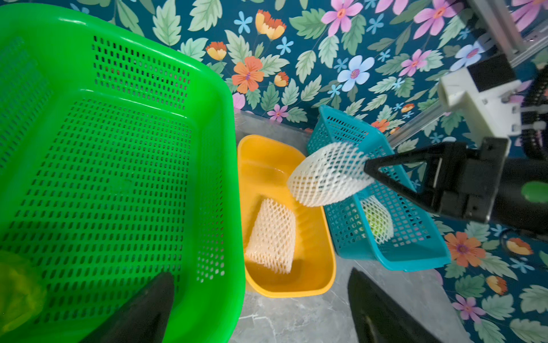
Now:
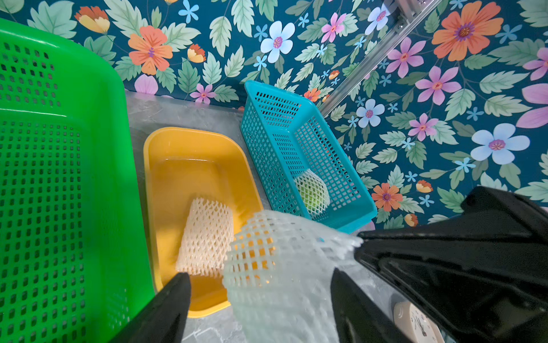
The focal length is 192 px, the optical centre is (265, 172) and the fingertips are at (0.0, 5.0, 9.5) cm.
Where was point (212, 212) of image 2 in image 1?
[279, 213]
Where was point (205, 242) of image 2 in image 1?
[272, 237]
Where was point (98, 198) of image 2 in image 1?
[200, 180]
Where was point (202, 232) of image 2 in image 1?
[270, 227]
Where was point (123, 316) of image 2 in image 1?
[217, 271]
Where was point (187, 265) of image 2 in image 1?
[256, 251]
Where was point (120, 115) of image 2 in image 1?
[230, 121]
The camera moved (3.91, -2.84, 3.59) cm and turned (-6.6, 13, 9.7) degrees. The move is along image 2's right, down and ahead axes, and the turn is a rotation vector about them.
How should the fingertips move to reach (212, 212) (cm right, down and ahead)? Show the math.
Match in image 1: (279, 213)
Lens distortion: small
Corrected for the turn = (279, 213) rotated by (6.6, -13, -9.7) degrees = (240, 191)
Parallax in x = 240 - 212 = 28 px
Pixels from centre = 240 - 265 = -25 px
Depth = (focal length * move right - pixels from centre * move ahead) / parallax = (192 * 3.91 - (-25) * 3.59) / 28 = (750.72 - (-89.75)) / 28 = 840.47 / 28 = 30.0 cm
Right of the camera ~ -8.2 cm
Down from the camera ~ 5.8 cm
From the fingertips = (right, down, depth) - fingertips = (-8.2, 5.8, 30.0) - (0.0, 5.0, 9.5) = (-8.2, 0.8, 20.5) cm
Between the fingers? no
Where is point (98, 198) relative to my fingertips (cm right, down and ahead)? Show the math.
Match in image 1: (200, 180)
Lens distortion: small
Corrected for the turn = (200, 180) rotated by (6.6, -13, -9.7) degrees = (147, 174)
Parallax in x = 147 - 98 = 49 px
Pixels from centre = 147 - 265 = -118 px
Depth = (focal length * move right - pixels from centre * move ahead) / parallax = (192 * 3.91 - (-118) * 3.59) / 49 = (750.72 - (-423.62)) / 49 = 1174.34 / 49 = 24.0 cm
Right of the camera ~ -20.8 cm
Down from the camera ~ 3.1 cm
From the fingertips = (right, down, depth) - fingertips = (-20.8, 3.1, 24.0) - (0.0, 5.0, 9.5) = (-20.8, -1.9, 14.5) cm
Between the fingers? no
